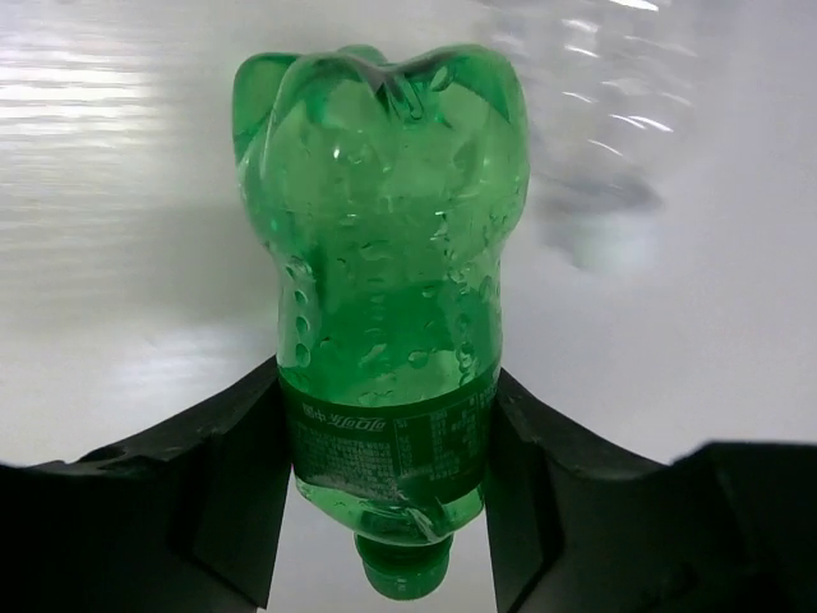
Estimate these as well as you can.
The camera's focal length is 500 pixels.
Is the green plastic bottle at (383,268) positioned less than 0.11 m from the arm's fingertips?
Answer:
Yes
